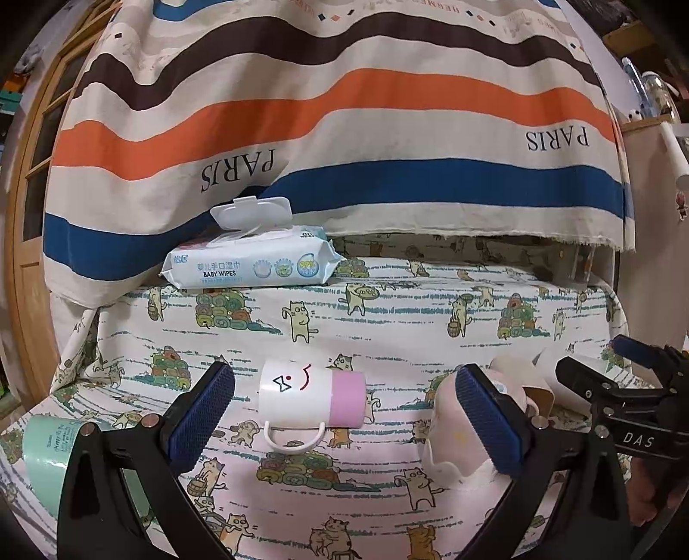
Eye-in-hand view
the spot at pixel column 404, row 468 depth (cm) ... 20
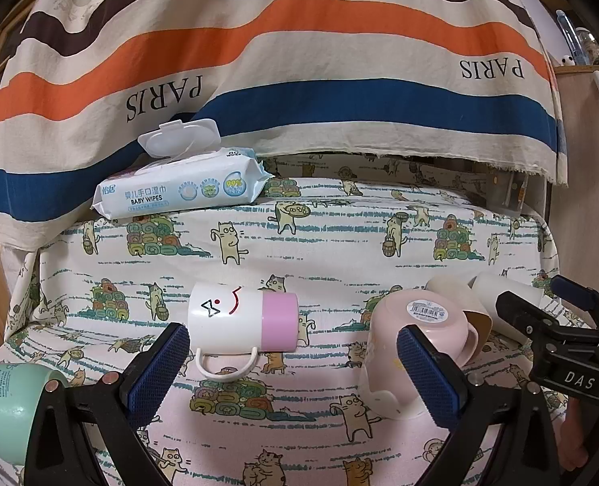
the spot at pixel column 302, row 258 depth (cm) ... 28
